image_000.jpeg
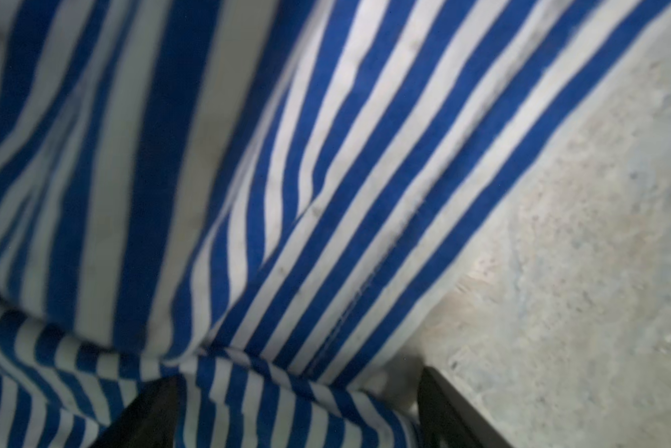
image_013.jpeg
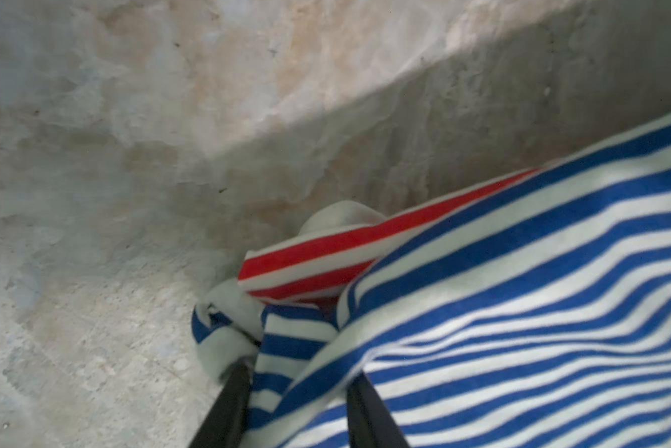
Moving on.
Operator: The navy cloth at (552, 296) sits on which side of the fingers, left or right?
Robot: right
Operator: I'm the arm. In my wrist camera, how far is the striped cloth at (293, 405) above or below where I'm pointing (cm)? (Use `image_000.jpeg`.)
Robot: down 0.3 cm
